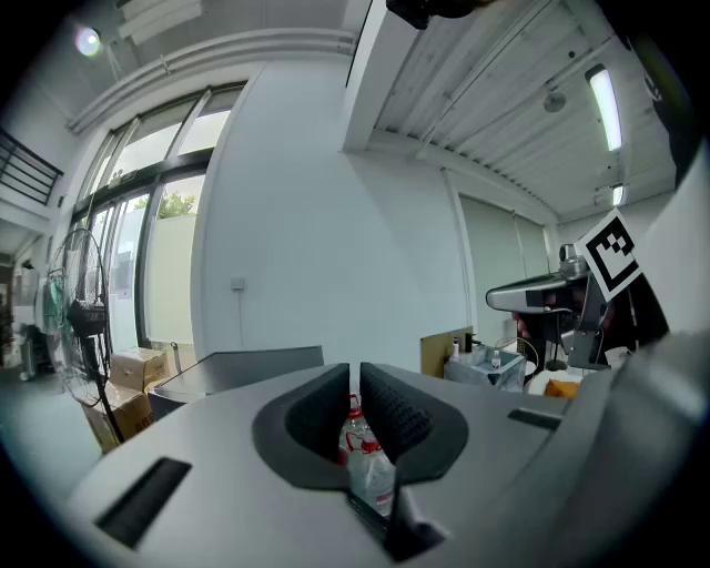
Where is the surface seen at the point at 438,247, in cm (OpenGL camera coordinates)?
(77.9, 30.2, -146.5)

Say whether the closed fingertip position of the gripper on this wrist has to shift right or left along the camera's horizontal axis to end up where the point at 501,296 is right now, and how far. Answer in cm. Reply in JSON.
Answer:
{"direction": "right", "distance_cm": 17.1}

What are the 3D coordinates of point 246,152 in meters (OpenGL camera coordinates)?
(-0.968, 1.138, -1.119)

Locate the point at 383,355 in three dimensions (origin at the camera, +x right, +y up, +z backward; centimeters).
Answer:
(21.6, -59.2, -123.6)

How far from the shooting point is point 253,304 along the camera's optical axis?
1054 mm

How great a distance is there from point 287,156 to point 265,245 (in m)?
0.83

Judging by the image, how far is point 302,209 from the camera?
3.928ft

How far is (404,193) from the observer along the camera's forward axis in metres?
1.44

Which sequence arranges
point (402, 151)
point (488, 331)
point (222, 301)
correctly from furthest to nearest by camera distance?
point (488, 331)
point (402, 151)
point (222, 301)

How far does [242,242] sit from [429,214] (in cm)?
163.5

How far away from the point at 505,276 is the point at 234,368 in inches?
111.00

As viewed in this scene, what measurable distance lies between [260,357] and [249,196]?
1167mm

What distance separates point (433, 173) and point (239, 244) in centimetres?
200.1

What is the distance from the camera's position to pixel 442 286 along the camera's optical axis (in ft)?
4.70

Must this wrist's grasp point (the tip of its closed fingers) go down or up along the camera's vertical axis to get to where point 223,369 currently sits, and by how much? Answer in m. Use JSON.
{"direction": "down", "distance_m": 0.312}

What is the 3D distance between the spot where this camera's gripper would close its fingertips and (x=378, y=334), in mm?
1204

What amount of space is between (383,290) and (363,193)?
831mm

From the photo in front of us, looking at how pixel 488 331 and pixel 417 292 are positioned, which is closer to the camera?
pixel 417 292

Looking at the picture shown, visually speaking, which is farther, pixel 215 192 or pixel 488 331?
pixel 488 331

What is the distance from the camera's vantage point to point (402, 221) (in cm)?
139.4

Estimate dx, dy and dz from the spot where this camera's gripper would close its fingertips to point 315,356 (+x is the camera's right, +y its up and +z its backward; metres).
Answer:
(-0.188, -0.291, -0.593)

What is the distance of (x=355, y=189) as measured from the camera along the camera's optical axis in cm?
131.9

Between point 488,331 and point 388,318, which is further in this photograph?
point 488,331

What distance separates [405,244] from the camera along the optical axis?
137.8 centimetres

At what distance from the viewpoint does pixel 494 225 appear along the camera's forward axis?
1.85m

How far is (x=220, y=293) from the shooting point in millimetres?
1000

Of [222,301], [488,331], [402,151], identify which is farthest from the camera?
[488,331]
